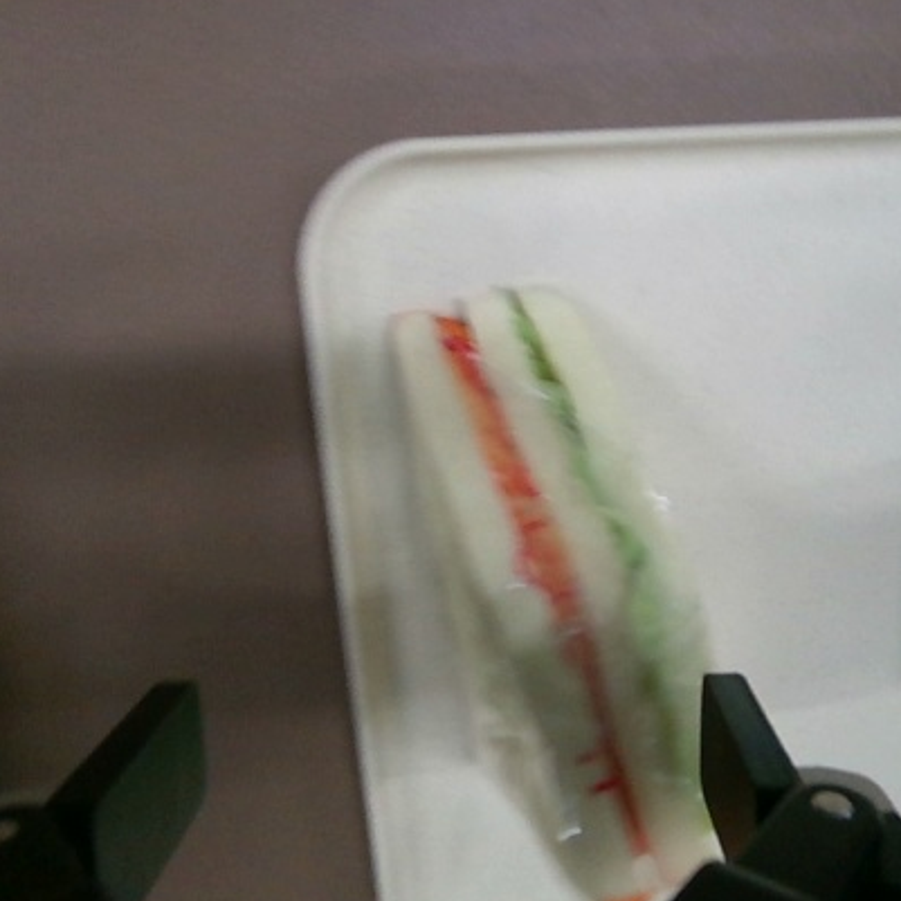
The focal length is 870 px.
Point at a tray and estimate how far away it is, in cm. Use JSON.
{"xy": [821, 299], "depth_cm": 25.8}
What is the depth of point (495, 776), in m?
0.28
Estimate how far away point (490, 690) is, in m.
0.20
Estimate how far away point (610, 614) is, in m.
0.18
